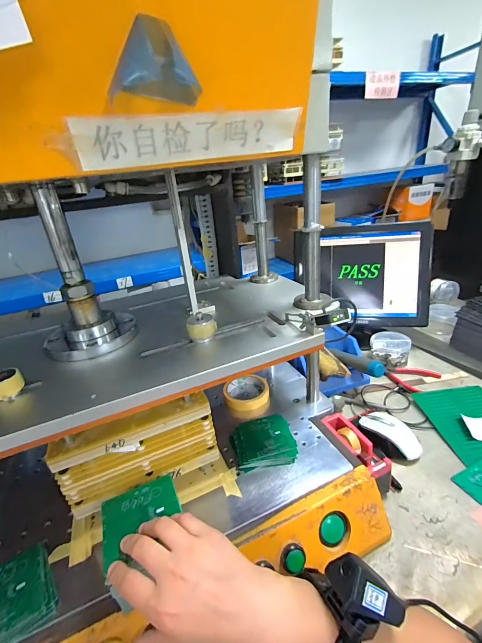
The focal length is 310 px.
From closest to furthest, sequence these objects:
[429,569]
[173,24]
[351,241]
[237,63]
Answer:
[173,24], [237,63], [429,569], [351,241]

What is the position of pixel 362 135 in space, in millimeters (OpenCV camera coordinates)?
(865, -1322, 2190)

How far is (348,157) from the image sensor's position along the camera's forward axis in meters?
2.32

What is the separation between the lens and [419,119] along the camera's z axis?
220.2 cm

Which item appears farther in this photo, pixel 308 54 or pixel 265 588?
pixel 308 54

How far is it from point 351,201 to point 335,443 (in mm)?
2099

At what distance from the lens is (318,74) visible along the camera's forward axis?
32.5 centimetres

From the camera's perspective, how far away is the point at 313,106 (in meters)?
0.34

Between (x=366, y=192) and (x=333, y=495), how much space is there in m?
2.21

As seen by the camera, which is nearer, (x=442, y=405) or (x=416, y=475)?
(x=416, y=475)

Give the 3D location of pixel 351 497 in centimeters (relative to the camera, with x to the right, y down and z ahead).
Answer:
(15.4, 24.4, 42.8)

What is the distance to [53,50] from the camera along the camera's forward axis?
0.21 metres

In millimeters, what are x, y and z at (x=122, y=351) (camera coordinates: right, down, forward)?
(-171, 44, 444)

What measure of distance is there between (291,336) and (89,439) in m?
0.29

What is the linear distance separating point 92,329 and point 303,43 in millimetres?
422

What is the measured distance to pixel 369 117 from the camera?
2.10 metres

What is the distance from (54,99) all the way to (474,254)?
120.3cm

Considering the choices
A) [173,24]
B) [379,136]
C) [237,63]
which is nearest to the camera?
[173,24]

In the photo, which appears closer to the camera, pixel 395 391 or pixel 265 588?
pixel 265 588

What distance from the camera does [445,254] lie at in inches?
43.52

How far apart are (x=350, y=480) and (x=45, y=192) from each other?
0.57 meters

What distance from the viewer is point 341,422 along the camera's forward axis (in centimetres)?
56.0

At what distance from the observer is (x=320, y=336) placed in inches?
16.55
